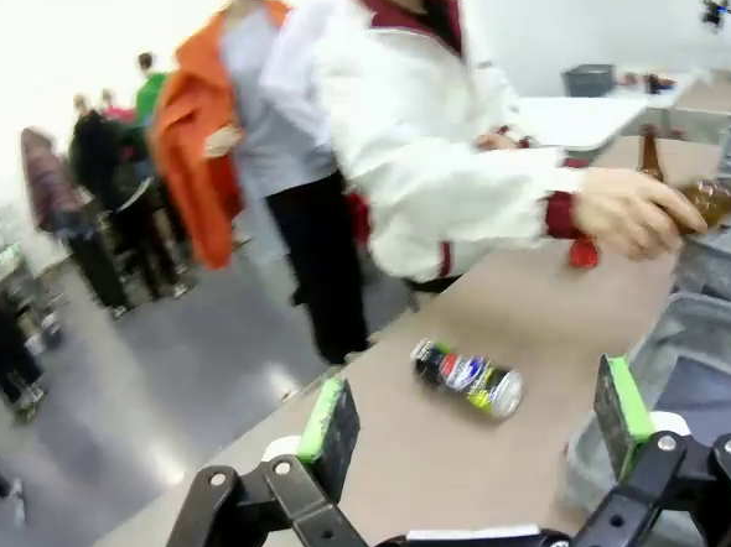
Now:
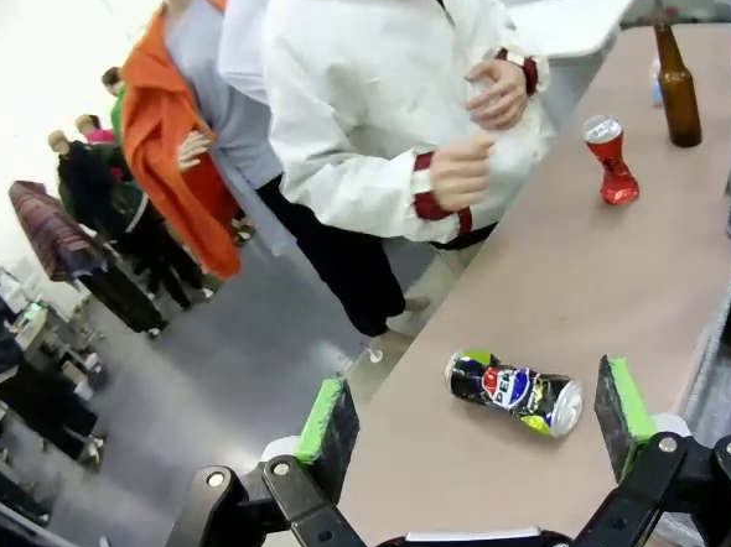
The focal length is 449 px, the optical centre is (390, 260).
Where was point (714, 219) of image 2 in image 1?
[660, 288]
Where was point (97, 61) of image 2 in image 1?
[135, 40]
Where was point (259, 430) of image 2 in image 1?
[199, 426]
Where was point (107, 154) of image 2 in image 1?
[123, 131]
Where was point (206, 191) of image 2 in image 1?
[220, 184]
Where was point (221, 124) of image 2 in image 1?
[251, 129]
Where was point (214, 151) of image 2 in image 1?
[238, 152]
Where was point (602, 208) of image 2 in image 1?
[565, 269]
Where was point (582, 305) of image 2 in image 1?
[533, 332]
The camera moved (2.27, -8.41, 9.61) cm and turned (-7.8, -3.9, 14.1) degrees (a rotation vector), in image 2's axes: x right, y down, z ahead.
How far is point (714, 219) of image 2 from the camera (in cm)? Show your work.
Match in image 1: (660, 288)
Lens distortion: too large to triangulate
Depth by eye ≈ 43.9 cm
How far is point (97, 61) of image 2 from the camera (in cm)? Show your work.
Match in image 1: (135, 40)
Lens distortion: too large to triangulate
Depth by eye ≈ 345.8 cm
